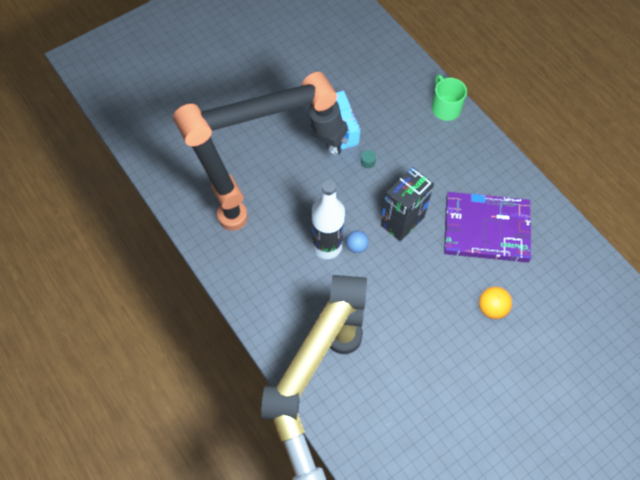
Where along the depth axis is the mug at (448, 98), counting from the camera? Use m. 2.09
How far is the box at (488, 227) from me, looking through this camera? Use m. 1.89
How far away does the ball at (357, 241) sit from the point where this was shot? Use m. 1.84
